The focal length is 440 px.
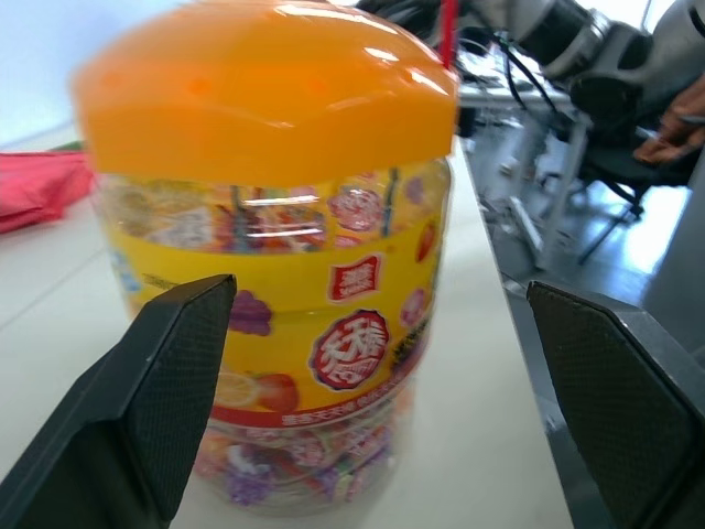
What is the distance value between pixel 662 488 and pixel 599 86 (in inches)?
14.97

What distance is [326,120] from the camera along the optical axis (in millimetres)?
98

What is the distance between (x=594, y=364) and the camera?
0.247ft

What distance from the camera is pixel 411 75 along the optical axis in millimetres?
111

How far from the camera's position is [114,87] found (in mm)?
101

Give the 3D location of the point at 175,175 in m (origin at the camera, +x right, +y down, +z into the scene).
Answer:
(-0.042, -0.021, 0.102)

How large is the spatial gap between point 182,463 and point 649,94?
1.369 ft

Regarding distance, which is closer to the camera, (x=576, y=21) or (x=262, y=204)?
(x=262, y=204)

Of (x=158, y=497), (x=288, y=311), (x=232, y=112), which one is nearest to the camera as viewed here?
(x=158, y=497)

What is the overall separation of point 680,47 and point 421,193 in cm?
33.2

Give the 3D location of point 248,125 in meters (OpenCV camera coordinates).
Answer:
(-0.022, -0.030, 0.094)

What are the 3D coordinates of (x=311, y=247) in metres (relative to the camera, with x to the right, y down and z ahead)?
(-0.010, -0.005, 0.112)

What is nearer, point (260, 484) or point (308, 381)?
point (308, 381)

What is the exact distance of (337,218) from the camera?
111mm

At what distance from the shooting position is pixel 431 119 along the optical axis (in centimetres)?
11.4

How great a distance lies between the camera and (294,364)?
0.13m

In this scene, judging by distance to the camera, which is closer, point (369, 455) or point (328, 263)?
point (328, 263)

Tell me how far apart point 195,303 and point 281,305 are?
0.04 metres

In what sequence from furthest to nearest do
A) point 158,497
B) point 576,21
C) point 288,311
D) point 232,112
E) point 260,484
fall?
point 576,21, point 260,484, point 288,311, point 232,112, point 158,497

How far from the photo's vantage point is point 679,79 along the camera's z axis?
33.2 cm

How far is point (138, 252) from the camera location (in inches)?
4.71

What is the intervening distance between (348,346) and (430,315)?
0.136ft

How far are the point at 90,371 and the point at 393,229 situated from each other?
7.9cm
